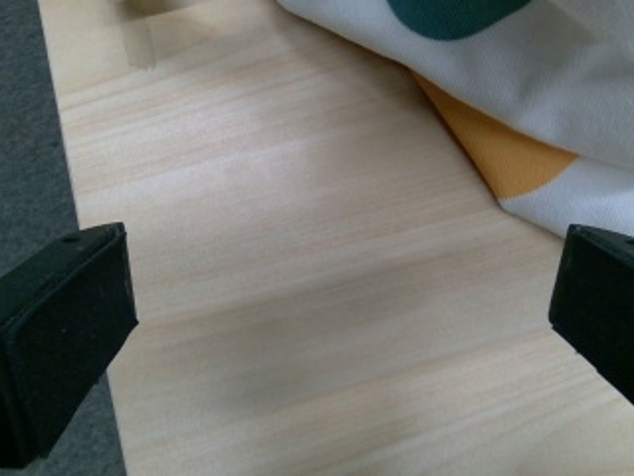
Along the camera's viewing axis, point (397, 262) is 0.14 m out.
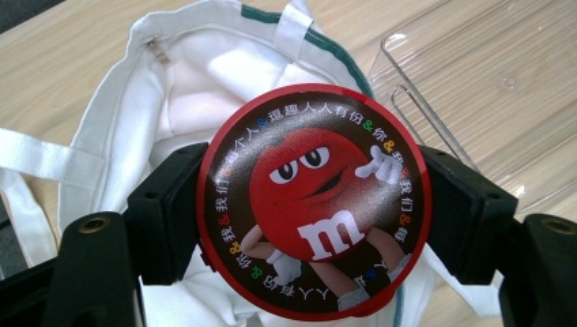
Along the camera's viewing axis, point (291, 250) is 0.08 m out.
